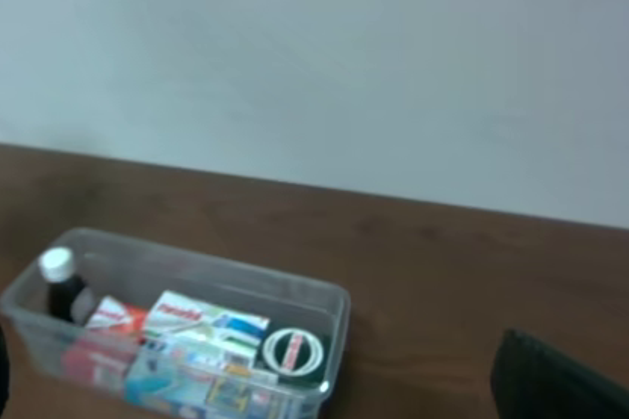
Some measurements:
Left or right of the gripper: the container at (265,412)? Relative to my fingers, the container is on my right.
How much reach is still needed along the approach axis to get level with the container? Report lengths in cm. In the pointing direction, the distance still to close between the jaws and the container is 22.5 centimetres.
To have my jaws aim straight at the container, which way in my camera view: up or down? To be aimed dead at the container, I should move in my camera view down.
